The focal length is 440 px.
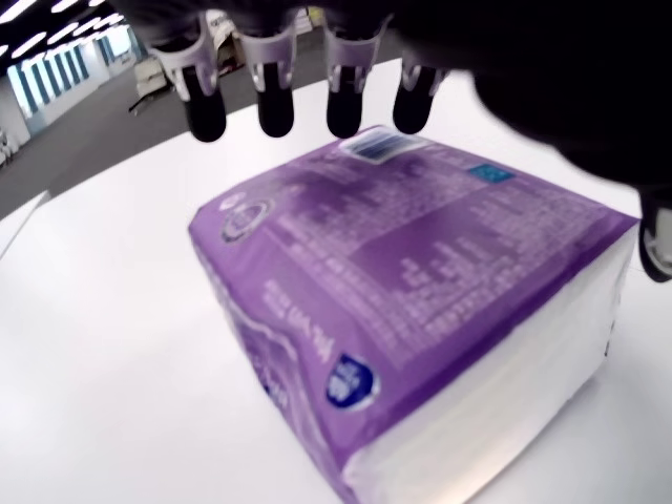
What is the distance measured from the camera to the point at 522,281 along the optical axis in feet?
0.294

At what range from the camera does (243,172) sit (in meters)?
0.395

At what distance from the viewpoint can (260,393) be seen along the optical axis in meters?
0.188

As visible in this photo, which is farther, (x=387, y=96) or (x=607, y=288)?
(x=387, y=96)

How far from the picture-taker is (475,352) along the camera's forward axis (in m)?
0.080

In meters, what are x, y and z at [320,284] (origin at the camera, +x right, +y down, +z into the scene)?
(-0.003, 0.007, 0.104)

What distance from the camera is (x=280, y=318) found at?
103mm

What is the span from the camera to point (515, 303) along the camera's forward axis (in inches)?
3.35

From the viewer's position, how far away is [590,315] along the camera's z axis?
0.106m

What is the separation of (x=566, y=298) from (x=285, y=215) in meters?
0.084

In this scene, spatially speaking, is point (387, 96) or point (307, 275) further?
point (387, 96)

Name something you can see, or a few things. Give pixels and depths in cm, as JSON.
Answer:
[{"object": "purple tissue pack", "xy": [420, 306], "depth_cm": 9.1}, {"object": "round blue-white logo badge", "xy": [351, 381], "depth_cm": 8.2}]

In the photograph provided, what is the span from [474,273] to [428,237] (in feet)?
0.060

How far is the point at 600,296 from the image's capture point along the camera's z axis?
0.341 ft

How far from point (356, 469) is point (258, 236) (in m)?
0.076

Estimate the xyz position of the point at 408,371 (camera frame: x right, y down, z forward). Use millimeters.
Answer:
(14, 22, 79)

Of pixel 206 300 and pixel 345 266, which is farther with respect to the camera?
pixel 206 300

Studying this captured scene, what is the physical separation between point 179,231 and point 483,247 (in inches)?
11.28
